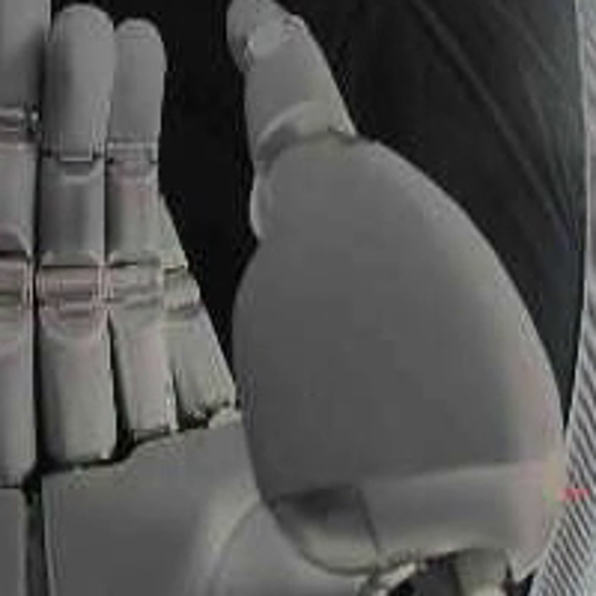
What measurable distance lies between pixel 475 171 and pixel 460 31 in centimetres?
36.9

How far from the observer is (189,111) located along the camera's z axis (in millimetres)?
627

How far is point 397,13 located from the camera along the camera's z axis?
37.14 inches

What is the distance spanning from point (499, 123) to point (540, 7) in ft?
2.934

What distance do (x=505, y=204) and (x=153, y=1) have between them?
1226 mm

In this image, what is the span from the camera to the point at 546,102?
1.578 meters

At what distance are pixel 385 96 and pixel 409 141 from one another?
0.116 metres

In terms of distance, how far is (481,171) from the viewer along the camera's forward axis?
1.198 metres

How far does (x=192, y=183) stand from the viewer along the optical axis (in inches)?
25.24

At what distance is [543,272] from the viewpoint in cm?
152.6

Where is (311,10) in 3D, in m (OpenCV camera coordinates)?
(0.039, -0.489, 0.771)

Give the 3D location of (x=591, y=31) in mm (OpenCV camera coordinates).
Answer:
(1877, -1185, 1910)

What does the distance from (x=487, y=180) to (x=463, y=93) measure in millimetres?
239

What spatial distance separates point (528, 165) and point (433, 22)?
0.686 m

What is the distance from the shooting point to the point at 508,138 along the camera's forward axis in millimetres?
1321

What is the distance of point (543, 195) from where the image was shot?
5.002ft

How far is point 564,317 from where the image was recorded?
1.695 metres

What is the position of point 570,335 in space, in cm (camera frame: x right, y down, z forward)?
(132.4, 20.1, 176.0)
